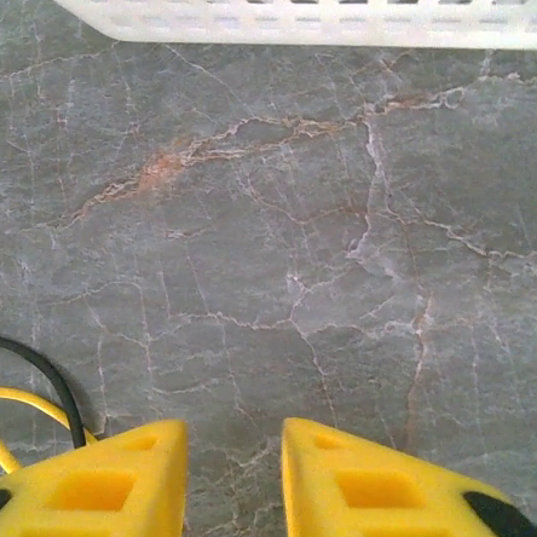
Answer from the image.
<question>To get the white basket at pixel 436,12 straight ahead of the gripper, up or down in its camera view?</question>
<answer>up</answer>
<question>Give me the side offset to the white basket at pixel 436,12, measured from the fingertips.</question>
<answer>45 millimeters to the right</answer>
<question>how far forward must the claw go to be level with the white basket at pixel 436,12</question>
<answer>about 51 millimeters</answer>
